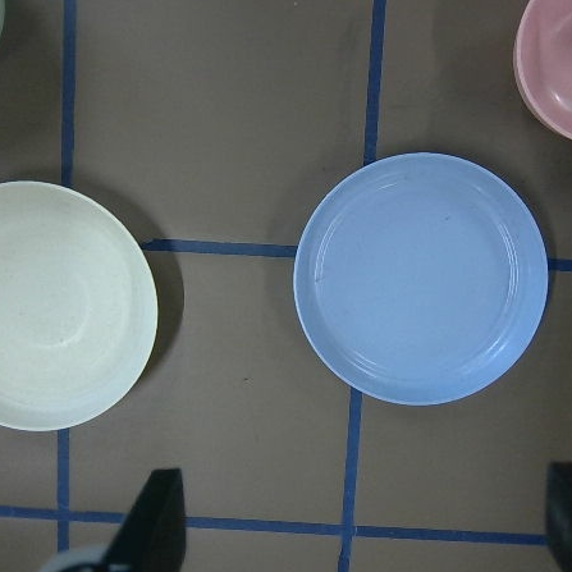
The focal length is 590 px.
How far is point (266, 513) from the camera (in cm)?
51.3
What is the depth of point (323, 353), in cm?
47.8
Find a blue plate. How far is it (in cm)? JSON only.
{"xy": [421, 264], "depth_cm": 48.9}
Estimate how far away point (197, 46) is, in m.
0.475
